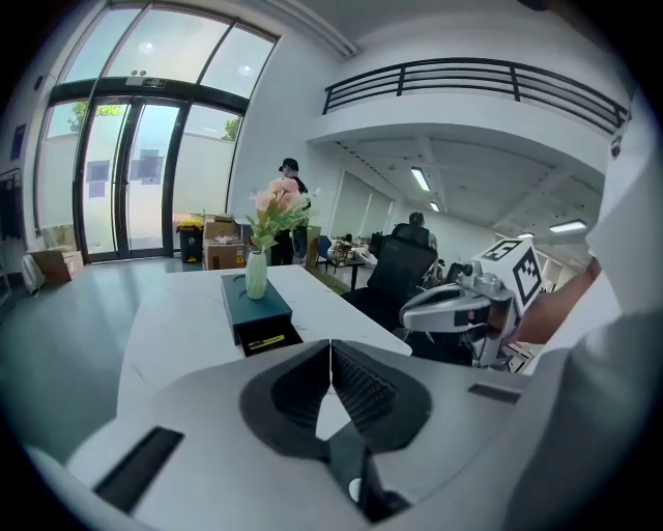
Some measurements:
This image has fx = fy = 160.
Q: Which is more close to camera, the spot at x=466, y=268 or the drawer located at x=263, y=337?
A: spot at x=466, y=268
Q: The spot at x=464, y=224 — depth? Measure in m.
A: 3.98
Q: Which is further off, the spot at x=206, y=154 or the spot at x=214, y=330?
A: spot at x=206, y=154
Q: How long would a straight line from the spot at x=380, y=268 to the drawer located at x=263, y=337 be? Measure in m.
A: 1.30
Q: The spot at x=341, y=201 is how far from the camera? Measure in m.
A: 3.91
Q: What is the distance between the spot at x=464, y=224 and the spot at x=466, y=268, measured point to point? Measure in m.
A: 5.70
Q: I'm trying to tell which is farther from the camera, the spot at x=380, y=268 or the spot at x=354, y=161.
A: spot at x=354, y=161
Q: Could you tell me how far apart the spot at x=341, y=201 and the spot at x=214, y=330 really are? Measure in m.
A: 4.06
